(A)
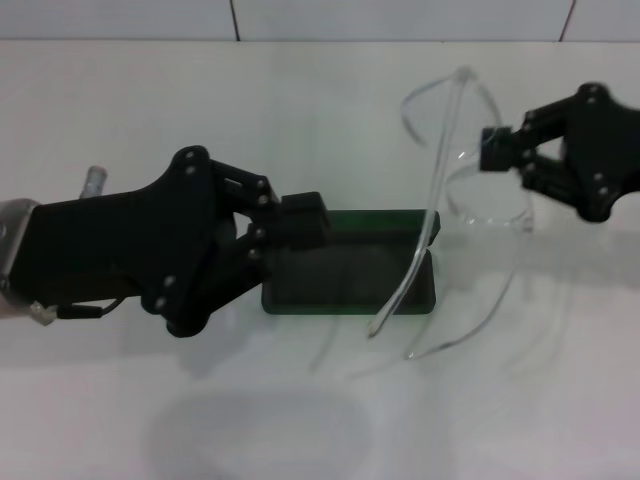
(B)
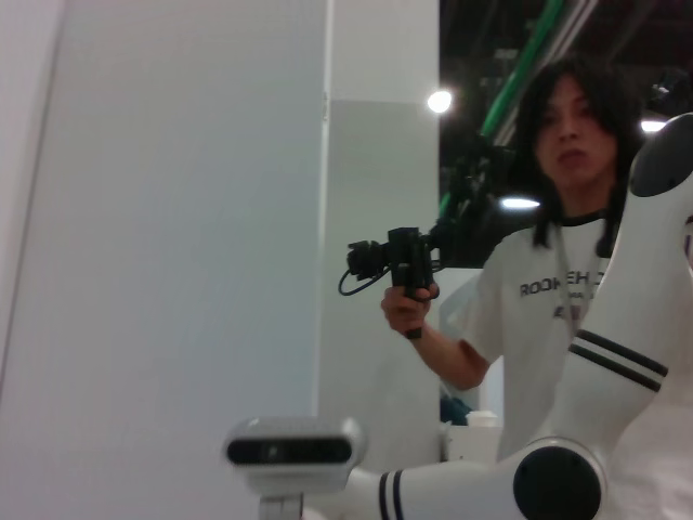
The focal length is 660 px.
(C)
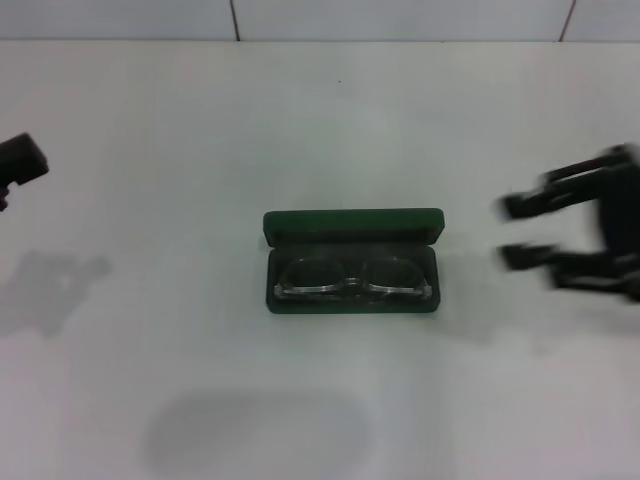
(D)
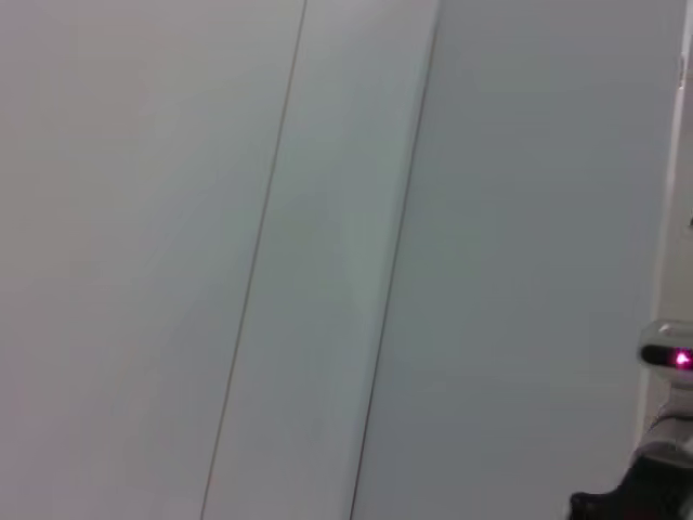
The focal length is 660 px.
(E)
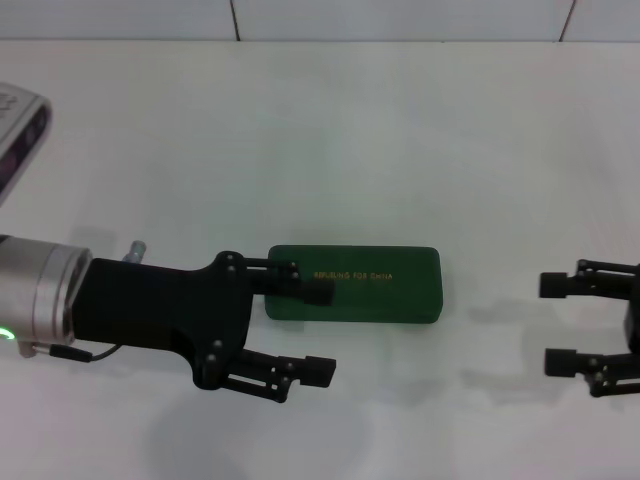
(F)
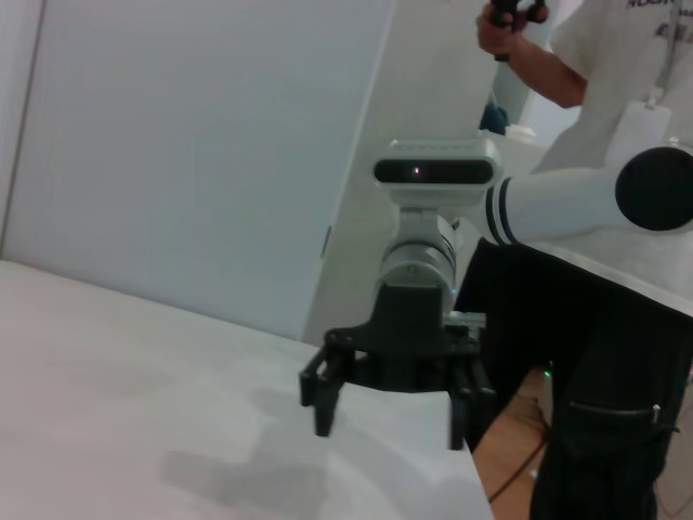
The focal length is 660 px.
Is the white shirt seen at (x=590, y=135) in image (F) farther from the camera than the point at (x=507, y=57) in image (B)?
No.
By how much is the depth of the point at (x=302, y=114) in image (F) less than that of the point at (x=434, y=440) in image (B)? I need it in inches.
41.4
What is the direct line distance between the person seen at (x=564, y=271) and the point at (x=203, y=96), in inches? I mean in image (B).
26.4
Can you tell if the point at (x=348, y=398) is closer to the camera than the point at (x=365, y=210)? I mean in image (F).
Yes.
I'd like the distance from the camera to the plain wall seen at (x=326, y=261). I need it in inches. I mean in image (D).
34.8
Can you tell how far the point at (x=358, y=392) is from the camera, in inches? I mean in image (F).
29.3
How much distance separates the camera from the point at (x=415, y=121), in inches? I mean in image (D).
43.3
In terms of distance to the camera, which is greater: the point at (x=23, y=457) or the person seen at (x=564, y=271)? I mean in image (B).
person seen at (x=564, y=271)
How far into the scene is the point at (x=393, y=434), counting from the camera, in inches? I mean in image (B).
72.4
